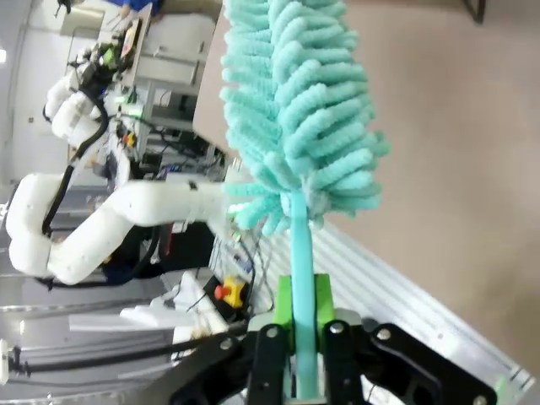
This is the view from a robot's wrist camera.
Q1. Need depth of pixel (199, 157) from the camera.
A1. 2301 millimetres

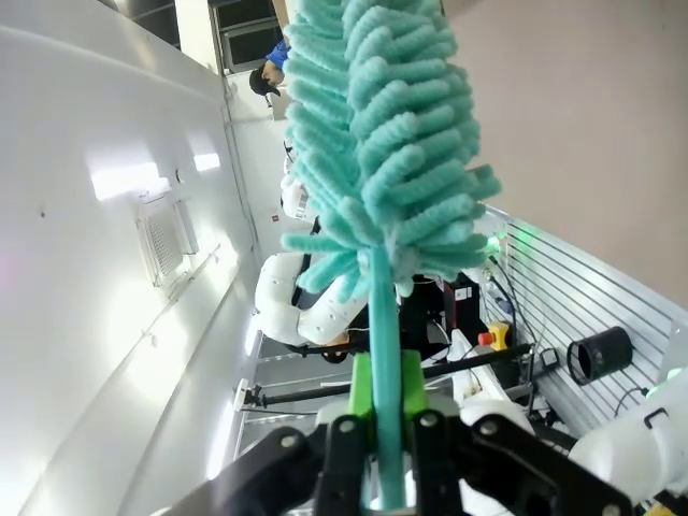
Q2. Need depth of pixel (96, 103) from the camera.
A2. 2171 millimetres

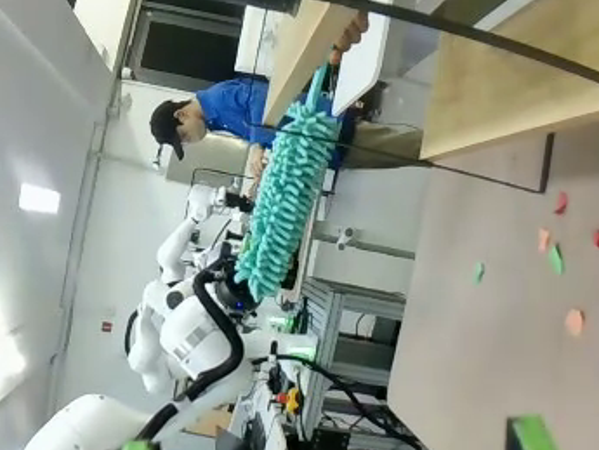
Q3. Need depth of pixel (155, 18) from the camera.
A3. 5980 millimetres

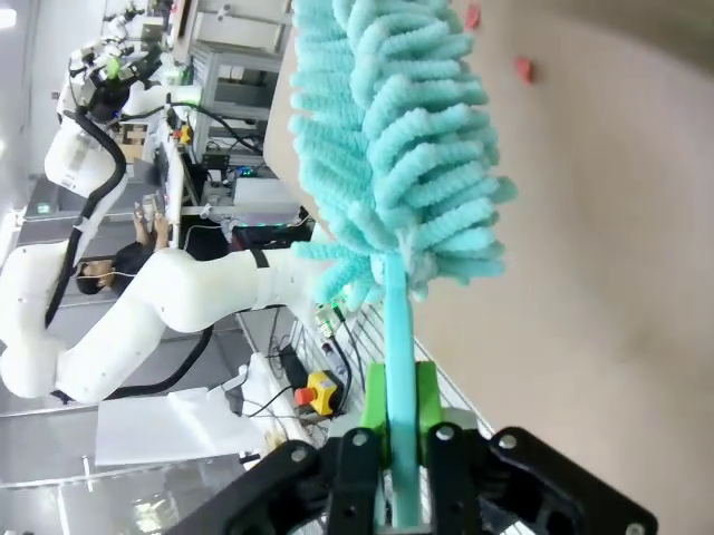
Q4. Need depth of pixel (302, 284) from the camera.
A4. 756 millimetres

